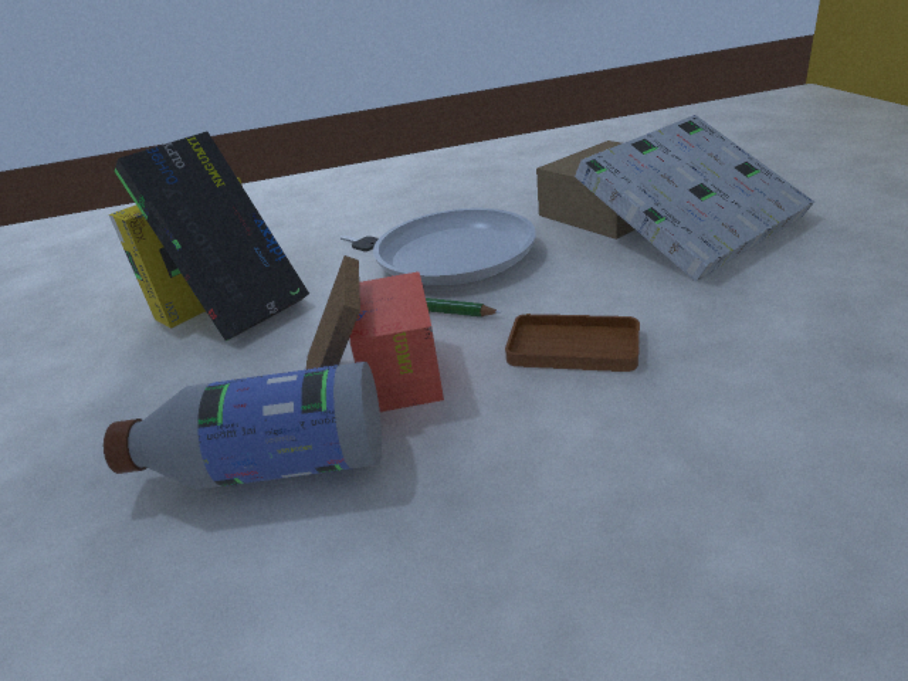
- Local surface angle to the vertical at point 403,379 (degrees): 0
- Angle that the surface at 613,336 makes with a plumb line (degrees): 90
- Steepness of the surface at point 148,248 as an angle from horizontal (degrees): 90
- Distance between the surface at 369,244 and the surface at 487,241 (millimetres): 123
